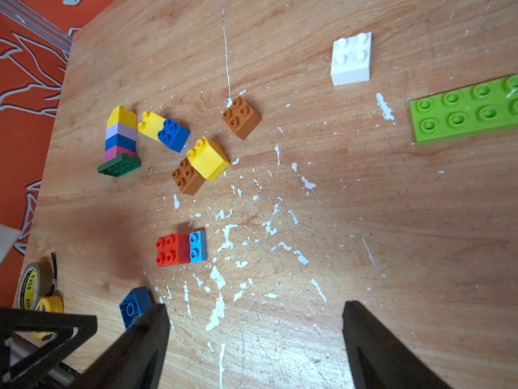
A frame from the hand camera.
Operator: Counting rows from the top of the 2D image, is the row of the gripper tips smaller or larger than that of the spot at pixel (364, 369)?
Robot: smaller
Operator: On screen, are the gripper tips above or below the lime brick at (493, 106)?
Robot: below
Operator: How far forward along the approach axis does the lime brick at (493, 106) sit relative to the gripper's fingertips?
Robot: approx. 9.3 cm
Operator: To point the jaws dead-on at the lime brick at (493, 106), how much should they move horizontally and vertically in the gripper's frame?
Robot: right: 16.0 cm, up: 6.9 cm
